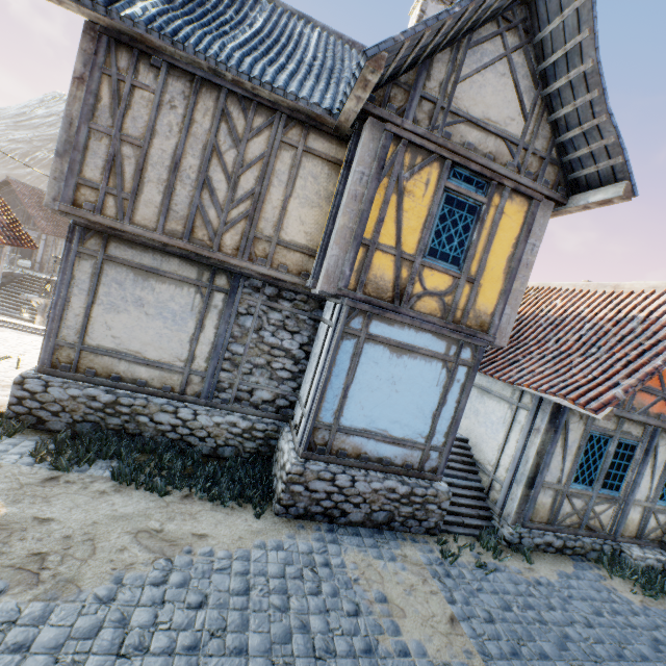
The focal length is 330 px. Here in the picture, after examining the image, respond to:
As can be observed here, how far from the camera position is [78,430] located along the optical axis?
6.40m

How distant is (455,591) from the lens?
5309 mm

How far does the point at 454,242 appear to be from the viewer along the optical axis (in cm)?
623

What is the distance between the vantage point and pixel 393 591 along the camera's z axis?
16.2 feet

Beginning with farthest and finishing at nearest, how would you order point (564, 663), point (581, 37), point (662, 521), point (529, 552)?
point (662, 521) > point (529, 552) > point (581, 37) > point (564, 663)

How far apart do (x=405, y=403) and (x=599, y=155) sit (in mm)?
5545

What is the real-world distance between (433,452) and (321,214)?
5.20 meters

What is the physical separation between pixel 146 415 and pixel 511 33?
978 centimetres

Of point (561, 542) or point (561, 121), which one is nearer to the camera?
point (561, 121)

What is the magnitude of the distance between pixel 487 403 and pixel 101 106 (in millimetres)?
10040

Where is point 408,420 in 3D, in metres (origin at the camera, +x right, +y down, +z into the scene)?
(1.46, 1.70, 6.45)

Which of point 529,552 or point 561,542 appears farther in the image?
point 561,542

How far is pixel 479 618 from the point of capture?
491cm

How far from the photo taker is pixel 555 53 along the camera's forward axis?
5695 millimetres

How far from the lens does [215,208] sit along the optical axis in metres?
6.02

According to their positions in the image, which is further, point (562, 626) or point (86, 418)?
point (86, 418)

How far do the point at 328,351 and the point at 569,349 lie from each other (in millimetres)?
5707

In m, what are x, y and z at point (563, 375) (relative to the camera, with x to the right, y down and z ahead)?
(4.81, 0.88, 6.95)

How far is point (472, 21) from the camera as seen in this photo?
5320mm

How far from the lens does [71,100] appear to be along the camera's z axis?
5.38m

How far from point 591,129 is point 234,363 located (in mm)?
7854

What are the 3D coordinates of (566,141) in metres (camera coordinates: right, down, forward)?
(4.32, -3.55, 6.16)

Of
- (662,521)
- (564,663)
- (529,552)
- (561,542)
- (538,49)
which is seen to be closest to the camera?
(564,663)
